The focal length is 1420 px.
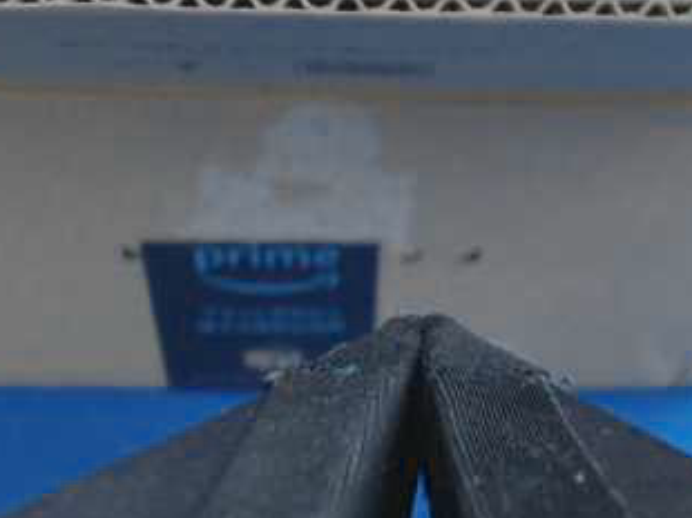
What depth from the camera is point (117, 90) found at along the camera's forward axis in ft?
0.88

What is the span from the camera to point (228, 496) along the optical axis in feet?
0.29

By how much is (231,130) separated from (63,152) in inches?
1.32

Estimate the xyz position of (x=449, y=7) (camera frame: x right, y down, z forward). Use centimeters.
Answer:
(1.4, -3.3, 18.7)

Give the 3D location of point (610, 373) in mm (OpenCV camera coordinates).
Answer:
(65, 28, 346)

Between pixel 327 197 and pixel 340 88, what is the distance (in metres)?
0.04

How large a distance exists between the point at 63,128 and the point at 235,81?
38 mm

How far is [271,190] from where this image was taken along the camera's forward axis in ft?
0.95

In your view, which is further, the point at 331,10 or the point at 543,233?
the point at 543,233

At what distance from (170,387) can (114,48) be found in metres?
0.14

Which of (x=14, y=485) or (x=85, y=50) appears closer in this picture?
(x=85, y=50)

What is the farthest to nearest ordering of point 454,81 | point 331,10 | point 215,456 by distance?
point 454,81 > point 331,10 > point 215,456

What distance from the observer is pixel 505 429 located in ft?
0.35

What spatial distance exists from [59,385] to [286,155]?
0.320ft

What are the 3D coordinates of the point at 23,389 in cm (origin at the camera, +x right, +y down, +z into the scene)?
(-7.7, 3.1, 34.3)

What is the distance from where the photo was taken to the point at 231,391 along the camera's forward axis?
0.34m

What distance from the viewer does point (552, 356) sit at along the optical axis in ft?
1.12

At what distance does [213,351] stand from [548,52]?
14.5 cm

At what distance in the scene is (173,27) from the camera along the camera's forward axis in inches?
7.74

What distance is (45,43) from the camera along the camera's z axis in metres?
0.21

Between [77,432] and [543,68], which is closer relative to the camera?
[543,68]

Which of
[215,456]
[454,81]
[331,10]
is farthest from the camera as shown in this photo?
[454,81]

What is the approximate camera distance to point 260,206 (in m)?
0.29
